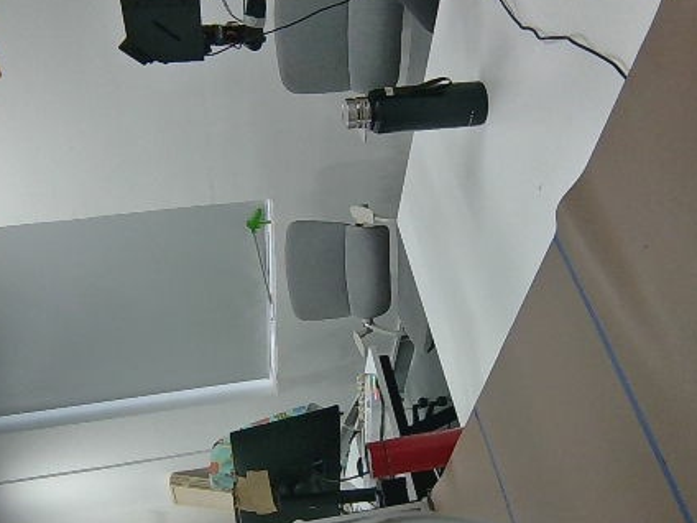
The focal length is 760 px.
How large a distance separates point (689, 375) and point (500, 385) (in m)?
0.419

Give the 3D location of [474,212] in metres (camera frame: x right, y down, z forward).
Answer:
(0.218, -0.084, 1.320)

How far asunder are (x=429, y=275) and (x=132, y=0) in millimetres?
795

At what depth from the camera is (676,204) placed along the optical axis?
0.596m

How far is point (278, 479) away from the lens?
2210 millimetres

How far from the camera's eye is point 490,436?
1.066m

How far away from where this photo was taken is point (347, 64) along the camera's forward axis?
2664mm

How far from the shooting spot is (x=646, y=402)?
669 mm

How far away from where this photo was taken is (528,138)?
1.080 m

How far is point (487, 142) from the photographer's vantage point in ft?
4.033

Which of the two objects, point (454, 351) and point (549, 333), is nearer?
point (549, 333)

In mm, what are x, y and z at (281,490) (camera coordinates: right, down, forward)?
(-197, 678, 2224)

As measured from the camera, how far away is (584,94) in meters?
0.922

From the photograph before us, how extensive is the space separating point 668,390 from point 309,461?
1.707 m

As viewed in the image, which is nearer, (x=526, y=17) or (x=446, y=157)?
(x=526, y=17)

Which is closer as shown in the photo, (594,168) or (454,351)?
(594,168)

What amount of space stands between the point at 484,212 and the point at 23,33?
196.5 centimetres

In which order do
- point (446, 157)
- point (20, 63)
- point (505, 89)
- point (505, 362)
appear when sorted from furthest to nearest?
point (20, 63) → point (446, 157) → point (505, 89) → point (505, 362)

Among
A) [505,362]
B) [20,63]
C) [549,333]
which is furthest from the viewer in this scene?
[20,63]

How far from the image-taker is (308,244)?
3.070 m

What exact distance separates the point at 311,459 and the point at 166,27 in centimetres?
140.5

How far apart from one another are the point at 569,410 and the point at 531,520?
218 millimetres

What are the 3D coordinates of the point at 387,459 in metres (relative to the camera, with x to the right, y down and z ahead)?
(0.067, 0.345, 1.310)
